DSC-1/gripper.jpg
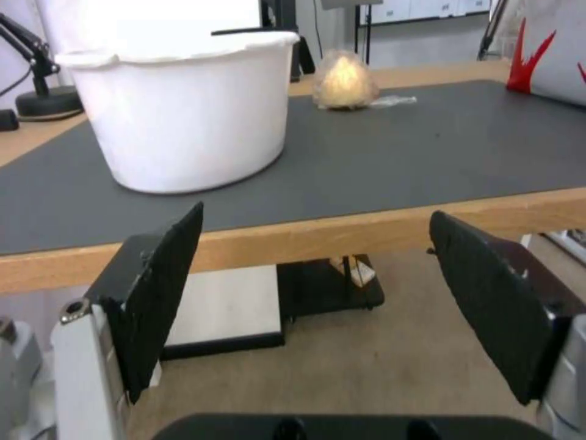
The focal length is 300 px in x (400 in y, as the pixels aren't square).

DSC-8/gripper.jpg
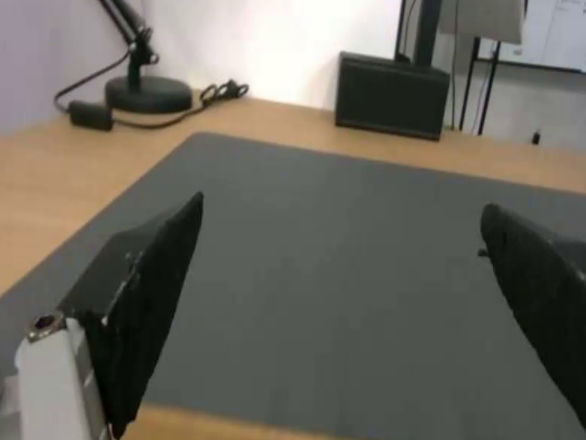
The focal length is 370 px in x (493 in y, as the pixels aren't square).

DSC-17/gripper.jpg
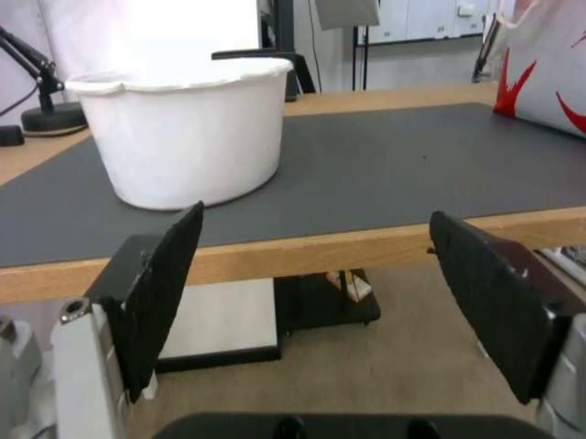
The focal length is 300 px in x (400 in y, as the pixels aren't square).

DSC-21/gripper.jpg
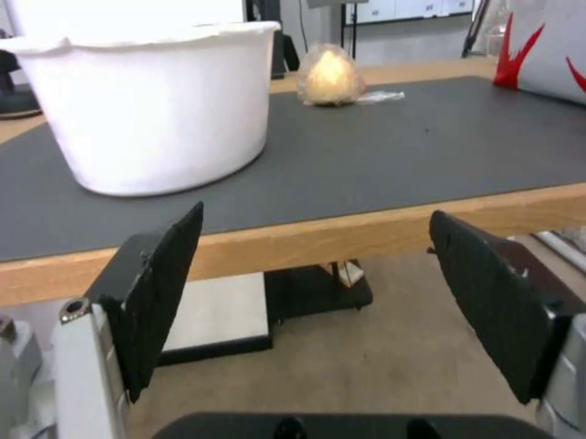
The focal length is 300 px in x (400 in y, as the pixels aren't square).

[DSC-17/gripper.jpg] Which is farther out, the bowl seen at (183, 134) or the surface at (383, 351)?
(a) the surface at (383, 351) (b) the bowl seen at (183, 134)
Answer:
a
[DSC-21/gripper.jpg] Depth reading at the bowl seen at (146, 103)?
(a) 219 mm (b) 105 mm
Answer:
a
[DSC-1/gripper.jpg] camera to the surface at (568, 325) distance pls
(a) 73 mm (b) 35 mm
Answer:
a
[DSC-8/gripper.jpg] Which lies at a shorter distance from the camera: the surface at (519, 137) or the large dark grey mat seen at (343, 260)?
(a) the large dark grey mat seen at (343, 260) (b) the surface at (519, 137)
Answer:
a
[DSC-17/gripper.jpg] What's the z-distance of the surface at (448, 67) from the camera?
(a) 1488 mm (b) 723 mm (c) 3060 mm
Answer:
c
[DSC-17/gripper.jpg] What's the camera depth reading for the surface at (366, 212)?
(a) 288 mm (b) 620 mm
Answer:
a
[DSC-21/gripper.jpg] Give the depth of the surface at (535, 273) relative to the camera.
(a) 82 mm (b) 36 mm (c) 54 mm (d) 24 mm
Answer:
a
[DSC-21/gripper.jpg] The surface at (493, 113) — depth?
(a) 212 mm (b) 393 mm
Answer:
b
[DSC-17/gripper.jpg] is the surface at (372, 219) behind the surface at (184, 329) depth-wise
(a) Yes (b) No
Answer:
b
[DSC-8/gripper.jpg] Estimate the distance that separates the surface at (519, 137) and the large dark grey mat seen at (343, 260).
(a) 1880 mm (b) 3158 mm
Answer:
b
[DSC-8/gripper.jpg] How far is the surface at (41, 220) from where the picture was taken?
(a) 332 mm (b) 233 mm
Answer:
a
